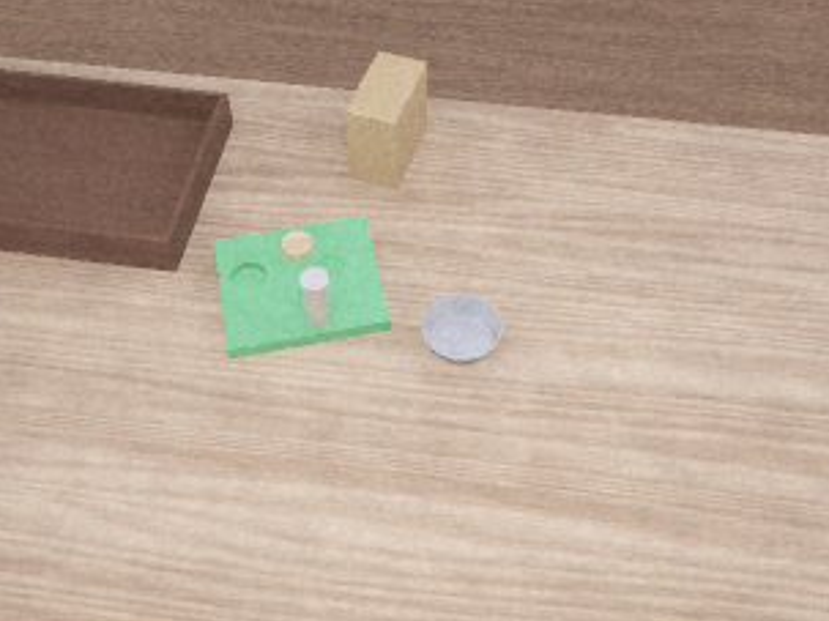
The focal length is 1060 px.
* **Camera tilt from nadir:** 36 degrees
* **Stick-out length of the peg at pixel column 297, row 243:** 1.2 cm
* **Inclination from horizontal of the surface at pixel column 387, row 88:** 0 degrees
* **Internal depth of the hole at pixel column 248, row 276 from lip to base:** 0.8 cm
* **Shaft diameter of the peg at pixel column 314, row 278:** 2.6 cm
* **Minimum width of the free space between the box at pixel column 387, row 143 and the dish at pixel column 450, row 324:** 15.9 cm
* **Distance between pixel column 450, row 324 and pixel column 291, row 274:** 15.7 cm
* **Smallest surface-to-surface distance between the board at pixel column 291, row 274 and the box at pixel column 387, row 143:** 5.4 cm
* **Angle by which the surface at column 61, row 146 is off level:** 0 degrees
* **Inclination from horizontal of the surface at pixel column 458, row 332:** 0 degrees
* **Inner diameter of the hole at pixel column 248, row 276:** 3.4 cm
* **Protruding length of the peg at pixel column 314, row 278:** 5.8 cm
